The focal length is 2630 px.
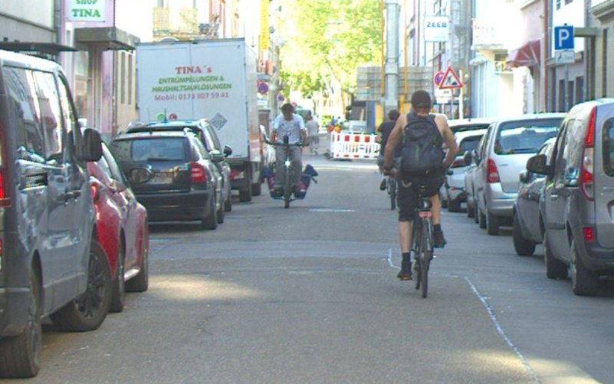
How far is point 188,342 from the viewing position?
18125 mm

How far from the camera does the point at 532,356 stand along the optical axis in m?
17.4

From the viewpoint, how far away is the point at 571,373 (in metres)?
16.3

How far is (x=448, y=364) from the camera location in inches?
652

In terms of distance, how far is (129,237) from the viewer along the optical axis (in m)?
20.4

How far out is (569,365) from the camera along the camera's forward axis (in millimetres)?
16863

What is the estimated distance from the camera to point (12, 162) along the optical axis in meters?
14.7

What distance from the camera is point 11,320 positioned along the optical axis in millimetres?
14740

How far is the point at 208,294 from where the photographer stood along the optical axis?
22979mm
